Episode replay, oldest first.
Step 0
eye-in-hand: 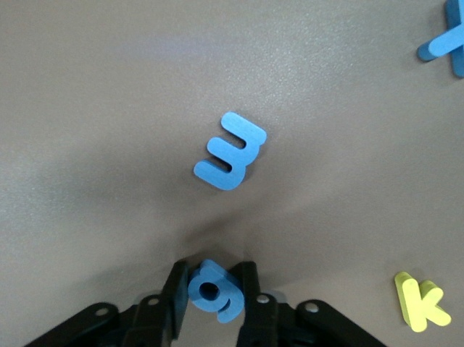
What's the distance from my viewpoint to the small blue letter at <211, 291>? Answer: 15.3 centimetres
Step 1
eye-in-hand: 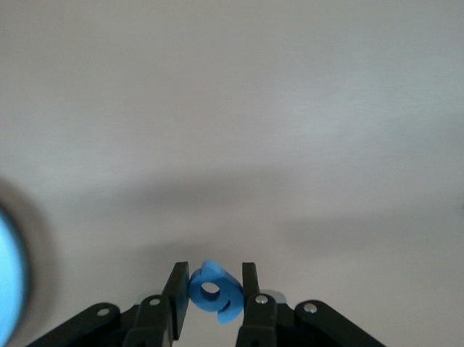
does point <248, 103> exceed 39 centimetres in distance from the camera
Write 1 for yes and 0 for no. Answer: 0
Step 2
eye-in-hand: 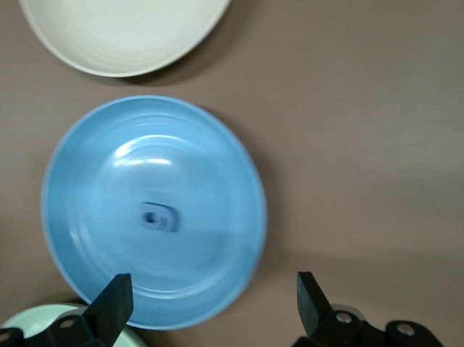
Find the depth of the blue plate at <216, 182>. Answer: 24.1 centimetres
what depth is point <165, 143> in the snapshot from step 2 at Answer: 24.8 centimetres
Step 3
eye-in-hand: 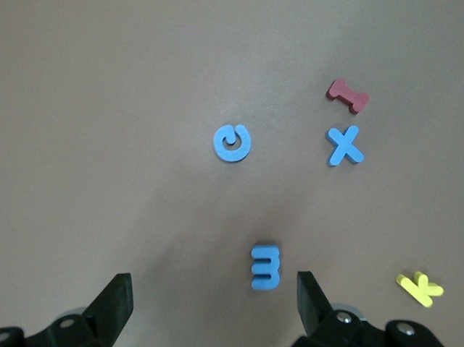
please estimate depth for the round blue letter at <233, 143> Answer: 23.6 centimetres
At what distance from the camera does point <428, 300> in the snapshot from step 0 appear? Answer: 15.1 centimetres
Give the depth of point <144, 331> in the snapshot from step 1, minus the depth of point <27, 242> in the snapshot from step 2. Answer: -20.0 centimetres
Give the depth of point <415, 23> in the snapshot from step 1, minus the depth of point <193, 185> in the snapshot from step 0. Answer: 8.0 centimetres
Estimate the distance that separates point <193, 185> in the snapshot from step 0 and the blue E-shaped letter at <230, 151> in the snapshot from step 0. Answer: 2.7 centimetres
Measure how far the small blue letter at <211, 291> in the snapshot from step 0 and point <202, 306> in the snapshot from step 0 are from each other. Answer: 0.9 centimetres
